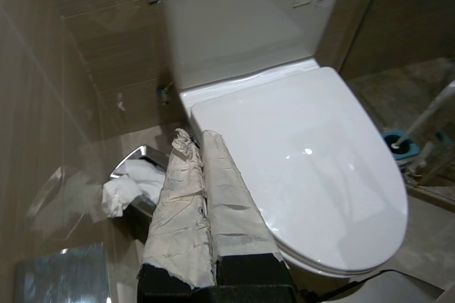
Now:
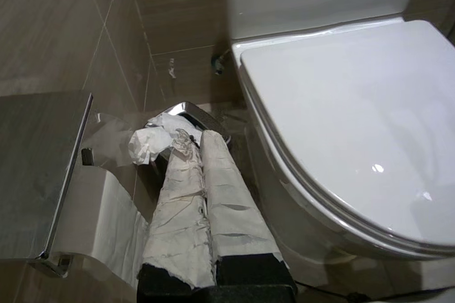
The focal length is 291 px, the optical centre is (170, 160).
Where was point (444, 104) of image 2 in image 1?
[350, 148]
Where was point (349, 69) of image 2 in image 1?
[280, 119]
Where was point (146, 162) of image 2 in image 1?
[120, 213]
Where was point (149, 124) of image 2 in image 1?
[114, 174]
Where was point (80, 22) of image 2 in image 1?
[49, 127]
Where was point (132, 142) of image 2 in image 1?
[104, 199]
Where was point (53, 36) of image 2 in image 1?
[36, 162]
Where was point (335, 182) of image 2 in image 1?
[283, 229]
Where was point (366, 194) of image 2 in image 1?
[306, 236]
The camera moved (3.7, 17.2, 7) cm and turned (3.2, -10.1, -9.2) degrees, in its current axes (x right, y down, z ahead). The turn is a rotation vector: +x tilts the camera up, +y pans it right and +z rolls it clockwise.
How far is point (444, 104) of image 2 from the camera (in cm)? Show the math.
Same point in image 1: (350, 148)
Lens distortion: too large to triangulate
Depth by eye: about 48.1 cm
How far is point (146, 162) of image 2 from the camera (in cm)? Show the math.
Same point in image 1: (120, 213)
Lens distortion: small
With the camera's turn undone = (120, 213) rotated by (-3.2, 10.1, 9.2) degrees = (162, 224)
Shift in y = 224 - 162 = 62 px
Pixels from centre = 224 - 160 = 64 px
Depth = (focal length * move down - pixels from centre * move ahead) / shift = (291 * 17.2 - 64 * 7) / 62 = (5005.2 - 448) / 62 = 4557.2 / 62 = 73.5 cm
